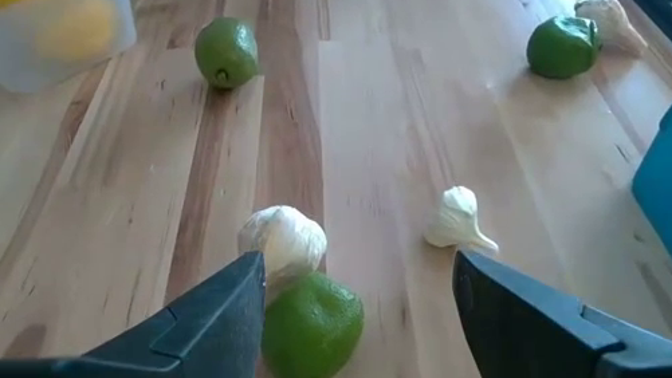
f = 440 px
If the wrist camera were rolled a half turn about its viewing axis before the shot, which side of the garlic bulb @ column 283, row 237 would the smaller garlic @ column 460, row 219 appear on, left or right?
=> left
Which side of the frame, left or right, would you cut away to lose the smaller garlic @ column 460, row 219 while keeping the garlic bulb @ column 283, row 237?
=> right
